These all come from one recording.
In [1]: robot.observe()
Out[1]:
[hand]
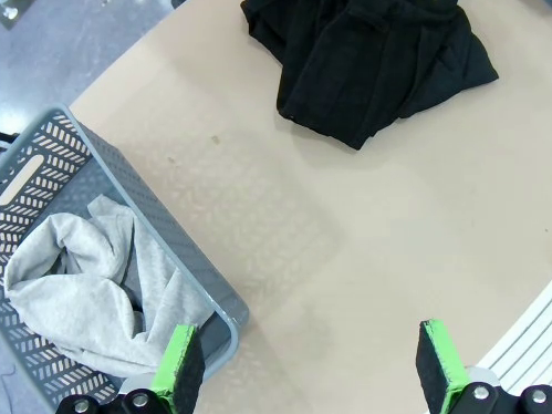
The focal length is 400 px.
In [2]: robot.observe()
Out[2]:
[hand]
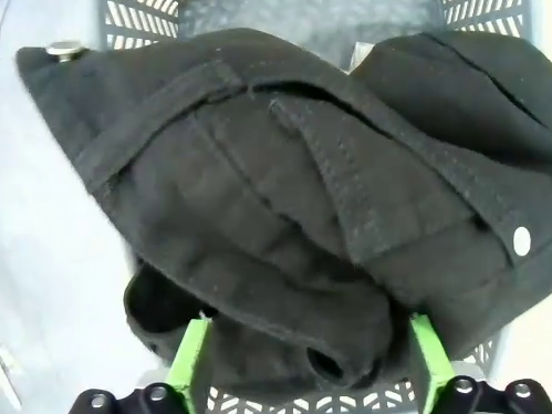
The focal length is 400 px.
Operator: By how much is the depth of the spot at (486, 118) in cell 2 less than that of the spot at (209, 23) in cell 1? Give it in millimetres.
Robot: 338 millimeters
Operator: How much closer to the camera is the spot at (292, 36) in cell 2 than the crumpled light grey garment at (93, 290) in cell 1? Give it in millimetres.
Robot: 108 millimeters
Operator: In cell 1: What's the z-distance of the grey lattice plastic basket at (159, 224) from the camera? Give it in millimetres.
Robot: Around 369 millimeters
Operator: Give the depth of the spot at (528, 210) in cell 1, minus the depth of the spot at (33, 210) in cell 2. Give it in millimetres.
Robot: -891 millimeters
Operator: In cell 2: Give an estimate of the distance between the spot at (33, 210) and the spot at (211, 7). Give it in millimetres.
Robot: Around 1361 millimeters
